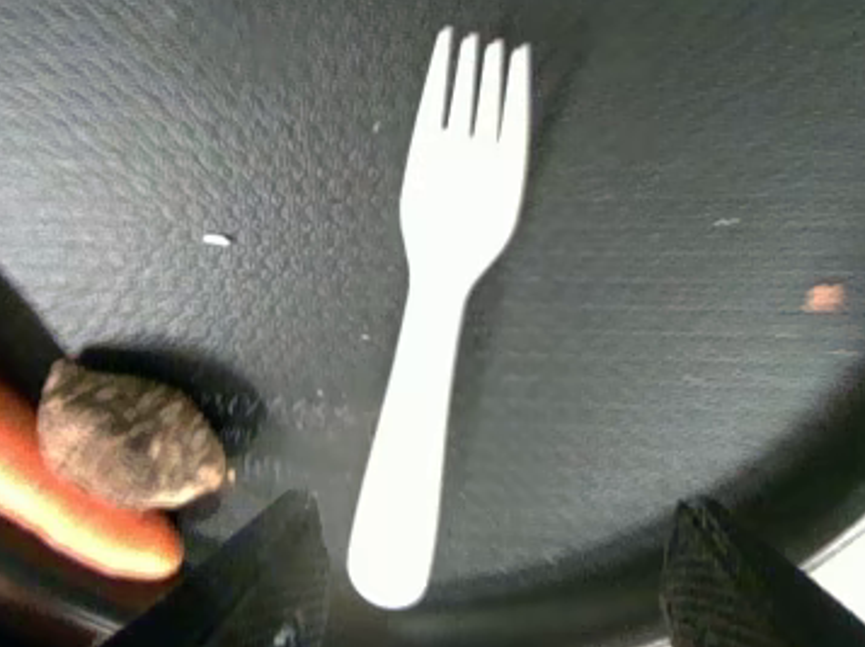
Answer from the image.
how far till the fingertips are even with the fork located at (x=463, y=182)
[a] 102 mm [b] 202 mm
a
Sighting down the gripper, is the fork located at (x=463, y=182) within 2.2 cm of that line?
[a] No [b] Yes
b
